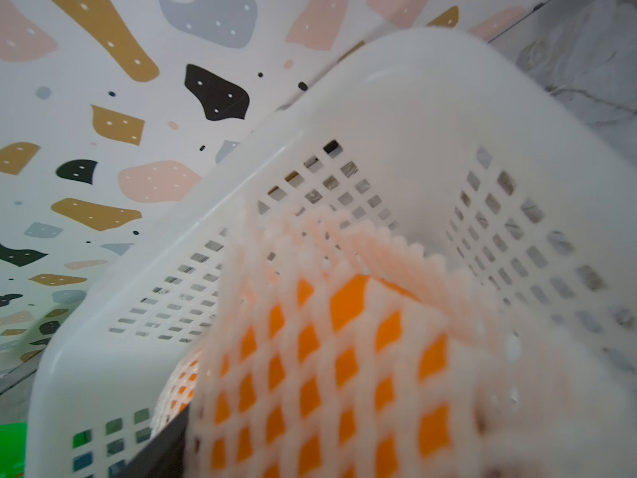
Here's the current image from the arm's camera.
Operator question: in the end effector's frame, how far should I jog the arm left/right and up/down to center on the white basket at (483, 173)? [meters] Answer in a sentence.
The gripper should go 0.048 m right and 0.066 m up.
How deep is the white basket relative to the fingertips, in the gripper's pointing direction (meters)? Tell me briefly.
About 0.027 m.
